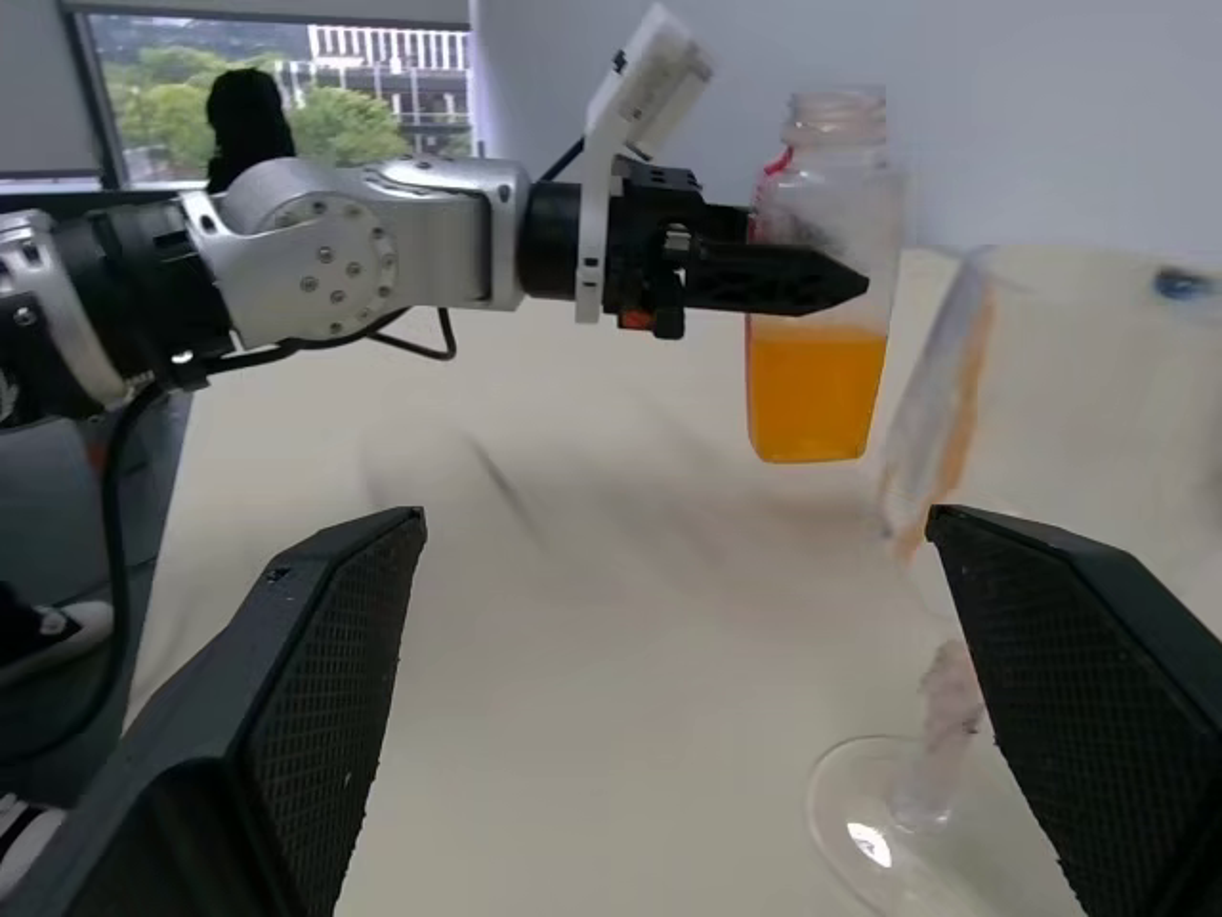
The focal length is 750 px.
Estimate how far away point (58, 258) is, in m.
0.248
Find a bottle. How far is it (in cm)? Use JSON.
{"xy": [829, 195], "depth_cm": 29.2}
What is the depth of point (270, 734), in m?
0.060
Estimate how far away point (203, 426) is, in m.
0.440
